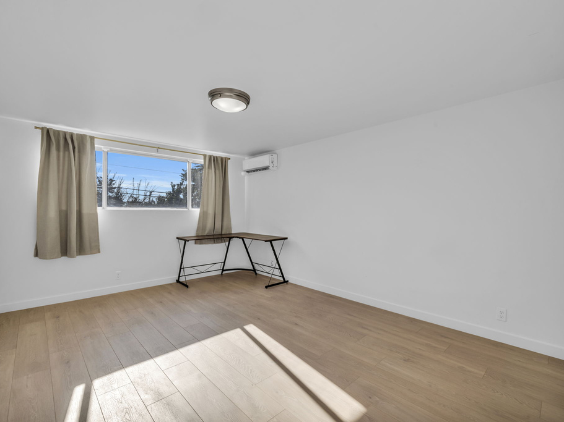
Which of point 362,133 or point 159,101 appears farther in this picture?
point 362,133

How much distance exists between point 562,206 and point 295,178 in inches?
121

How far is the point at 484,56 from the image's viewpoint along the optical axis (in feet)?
5.86

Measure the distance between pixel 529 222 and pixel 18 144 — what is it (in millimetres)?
5230

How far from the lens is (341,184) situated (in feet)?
12.0

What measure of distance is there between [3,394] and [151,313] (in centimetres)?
139

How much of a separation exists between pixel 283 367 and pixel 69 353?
1759 millimetres

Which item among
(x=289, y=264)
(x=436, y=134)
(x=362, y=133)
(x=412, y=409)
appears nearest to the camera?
(x=412, y=409)

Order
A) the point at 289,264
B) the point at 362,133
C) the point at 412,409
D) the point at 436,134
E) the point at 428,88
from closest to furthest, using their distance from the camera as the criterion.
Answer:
the point at 412,409 < the point at 428,88 < the point at 436,134 < the point at 362,133 < the point at 289,264

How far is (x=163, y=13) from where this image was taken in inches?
57.7

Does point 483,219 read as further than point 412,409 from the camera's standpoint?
Yes

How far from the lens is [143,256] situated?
163 inches

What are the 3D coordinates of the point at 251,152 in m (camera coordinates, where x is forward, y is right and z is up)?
(4.84, -0.53, 1.04)

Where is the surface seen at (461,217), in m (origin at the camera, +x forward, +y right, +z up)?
(2.57, 1.74, -0.07)

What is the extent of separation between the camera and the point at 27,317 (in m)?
3.02

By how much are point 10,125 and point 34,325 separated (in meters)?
2.21

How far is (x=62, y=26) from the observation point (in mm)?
1578

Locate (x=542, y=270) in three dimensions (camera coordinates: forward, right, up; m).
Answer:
(2.13, 2.12, -0.48)

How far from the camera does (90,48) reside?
70.1 inches

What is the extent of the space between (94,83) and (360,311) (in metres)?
3.40

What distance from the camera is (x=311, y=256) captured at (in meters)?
4.08

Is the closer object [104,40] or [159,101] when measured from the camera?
[104,40]

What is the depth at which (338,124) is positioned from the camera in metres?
3.25
